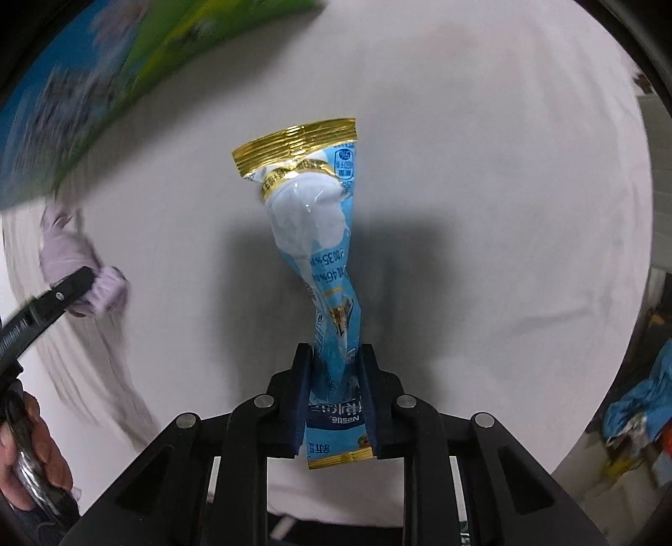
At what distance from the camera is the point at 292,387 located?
0.082 metres

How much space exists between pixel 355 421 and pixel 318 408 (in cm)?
1.8

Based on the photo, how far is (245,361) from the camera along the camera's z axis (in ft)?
0.508

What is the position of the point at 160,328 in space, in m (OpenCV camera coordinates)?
(-0.133, 0.032, 0.163)

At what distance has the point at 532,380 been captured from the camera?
12.4 cm

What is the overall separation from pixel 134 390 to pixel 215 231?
0.783 feet

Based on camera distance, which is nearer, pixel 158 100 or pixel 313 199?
pixel 313 199

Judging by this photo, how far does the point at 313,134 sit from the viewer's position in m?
0.074

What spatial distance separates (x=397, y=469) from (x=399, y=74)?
0.256m

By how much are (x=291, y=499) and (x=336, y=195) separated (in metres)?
0.312

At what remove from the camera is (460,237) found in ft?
0.353

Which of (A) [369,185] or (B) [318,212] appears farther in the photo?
(A) [369,185]

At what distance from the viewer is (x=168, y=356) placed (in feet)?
0.568

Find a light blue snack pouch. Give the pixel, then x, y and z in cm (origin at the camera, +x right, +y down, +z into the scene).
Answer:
(315, 235), at (-0.6, -1.6, 8.0)

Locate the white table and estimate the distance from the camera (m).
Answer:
(483,189), 0.098 m

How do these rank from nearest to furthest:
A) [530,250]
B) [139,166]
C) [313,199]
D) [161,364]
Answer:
[313,199], [530,250], [139,166], [161,364]

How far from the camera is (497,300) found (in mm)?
113

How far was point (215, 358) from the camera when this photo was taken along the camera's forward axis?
0.160 metres

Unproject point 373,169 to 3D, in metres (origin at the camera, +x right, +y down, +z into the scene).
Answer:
(0.016, -0.051, 0.105)
